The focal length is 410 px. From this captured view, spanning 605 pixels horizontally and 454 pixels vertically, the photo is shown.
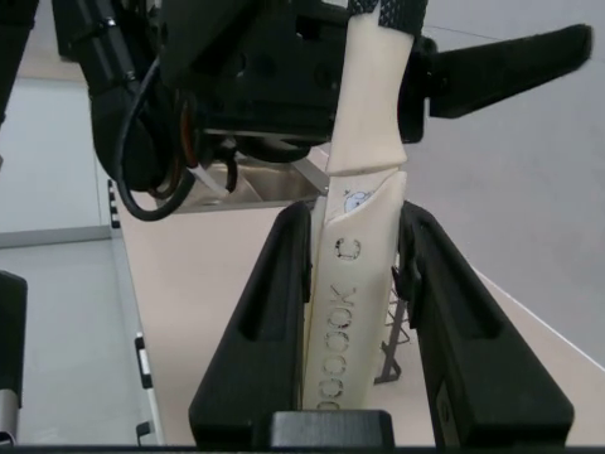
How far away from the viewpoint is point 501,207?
2.503 ft

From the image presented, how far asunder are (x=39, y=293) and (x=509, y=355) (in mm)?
1933

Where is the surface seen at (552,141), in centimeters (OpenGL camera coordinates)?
(41.6, 14.2, -65.7)

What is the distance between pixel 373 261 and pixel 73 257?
6.577ft

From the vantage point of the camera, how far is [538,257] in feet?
2.31

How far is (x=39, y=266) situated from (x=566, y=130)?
1.96 meters

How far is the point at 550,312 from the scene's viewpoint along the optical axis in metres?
0.66

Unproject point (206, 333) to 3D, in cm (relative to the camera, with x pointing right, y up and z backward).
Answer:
(-12.3, -13.8, -53.9)

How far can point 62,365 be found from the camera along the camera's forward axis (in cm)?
138.9

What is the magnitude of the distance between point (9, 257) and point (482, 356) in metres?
2.17

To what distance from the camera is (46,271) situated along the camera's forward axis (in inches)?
69.89

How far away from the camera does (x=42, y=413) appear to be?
1.26 meters

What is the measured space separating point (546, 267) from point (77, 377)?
1378 millimetres

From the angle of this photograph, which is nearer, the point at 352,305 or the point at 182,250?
the point at 352,305

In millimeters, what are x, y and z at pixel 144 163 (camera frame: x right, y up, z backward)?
(-96, 39, -256)

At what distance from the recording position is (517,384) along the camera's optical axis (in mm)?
67

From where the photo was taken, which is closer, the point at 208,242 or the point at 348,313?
the point at 348,313

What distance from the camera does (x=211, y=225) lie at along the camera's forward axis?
761 millimetres

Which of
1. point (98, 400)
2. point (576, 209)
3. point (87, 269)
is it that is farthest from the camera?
point (87, 269)

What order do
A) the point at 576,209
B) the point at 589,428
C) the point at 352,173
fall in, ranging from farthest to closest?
the point at 576,209
the point at 589,428
the point at 352,173

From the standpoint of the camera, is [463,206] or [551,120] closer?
[551,120]

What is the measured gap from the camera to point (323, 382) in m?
0.13

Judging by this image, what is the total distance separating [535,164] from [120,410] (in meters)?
1.27
